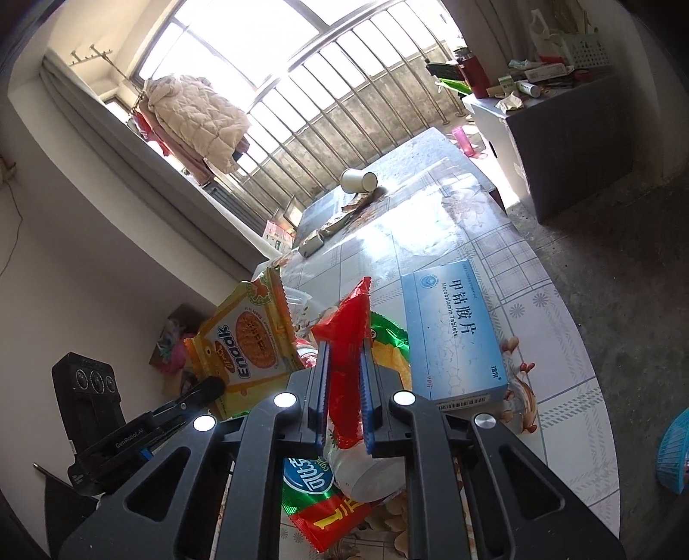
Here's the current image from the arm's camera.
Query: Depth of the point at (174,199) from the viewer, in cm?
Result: approx. 104.8 centimetres
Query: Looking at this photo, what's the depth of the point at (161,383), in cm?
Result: approx. 126.3 centimetres
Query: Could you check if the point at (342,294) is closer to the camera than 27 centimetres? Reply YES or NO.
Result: NO
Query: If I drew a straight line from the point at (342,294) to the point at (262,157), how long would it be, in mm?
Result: approx. 2063 millimetres
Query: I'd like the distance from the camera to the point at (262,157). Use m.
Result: approx. 1.997 metres
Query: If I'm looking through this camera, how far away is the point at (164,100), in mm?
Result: approx. 1113 millimetres
